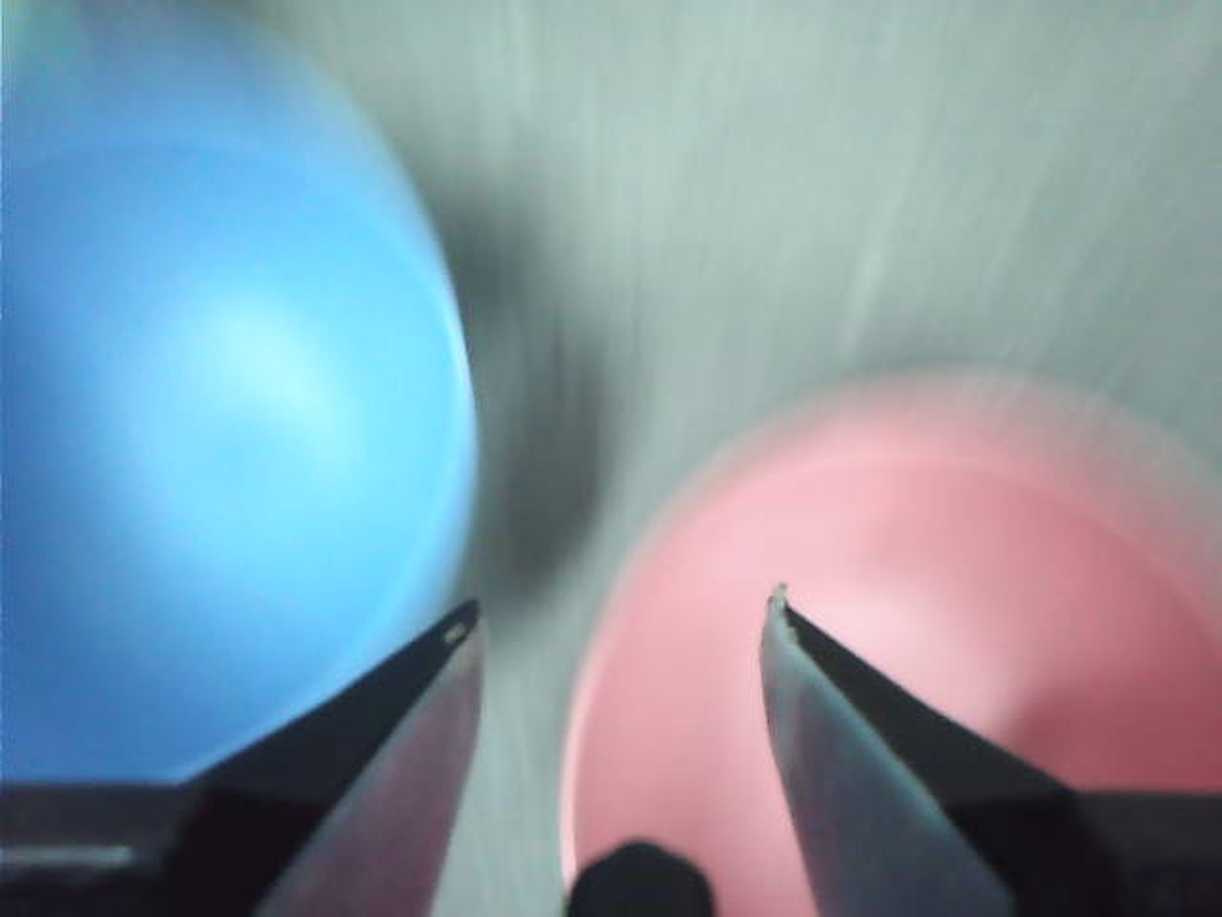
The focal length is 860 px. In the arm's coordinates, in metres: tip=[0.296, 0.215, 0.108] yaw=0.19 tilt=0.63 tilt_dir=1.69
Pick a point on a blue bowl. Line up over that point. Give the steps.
Blue bowl: at (212, 423)
Spot straight below the gripper: (602, 645)
Gap right in the picture ≈ -0.106 m
Gap up in the picture ≈ 0.057 m
Picture right, in the arm's axes = (cos(yaw), sin(yaw)) = (cos(0.19), sin(0.19)) = (0.982, 0.189)
Picture up, in the arm's axes = (-sin(yaw), cos(yaw)) = (-0.189, 0.982)
Move = gap right × picture right + gap up × picture up = -0.106 × (0.982, 0.189) + 0.057 × (-0.189, 0.982) = (-0.115, 0.036) m
New position = tip + move = (0.296, 0.215) + (-0.115, 0.036) = (0.181, 0.251) m
Distance to move = √((-0.115)² + 0.036²) = 0.121 m
Lined up before moving (within 0.02 m)? 0.121 ≥ 0.02, so no
